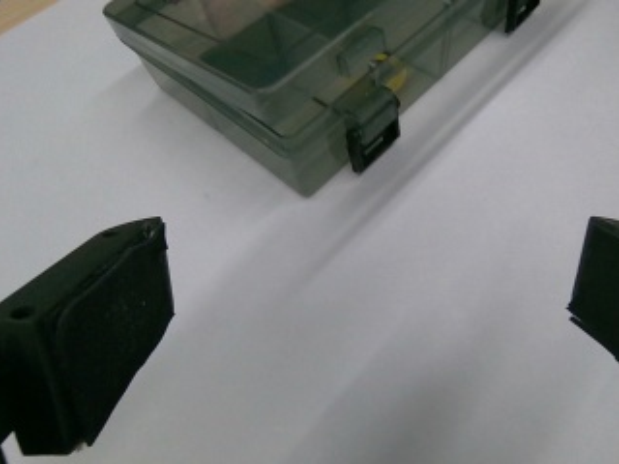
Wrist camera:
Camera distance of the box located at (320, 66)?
about 14.9 centimetres
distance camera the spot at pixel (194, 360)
about 16.0 centimetres
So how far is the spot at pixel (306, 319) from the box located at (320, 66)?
about 9.3 centimetres
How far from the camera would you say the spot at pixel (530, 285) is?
about 14.9 centimetres
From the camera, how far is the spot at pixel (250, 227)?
about 18.6 centimetres
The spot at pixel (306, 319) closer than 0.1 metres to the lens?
no
